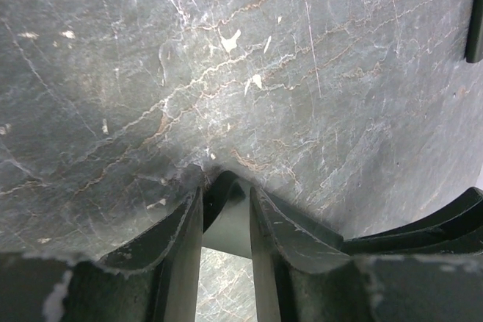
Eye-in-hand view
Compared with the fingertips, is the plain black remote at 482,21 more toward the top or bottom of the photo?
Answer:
Top.
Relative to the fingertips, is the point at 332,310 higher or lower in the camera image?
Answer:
Lower.
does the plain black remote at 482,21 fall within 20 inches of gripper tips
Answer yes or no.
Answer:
Yes.
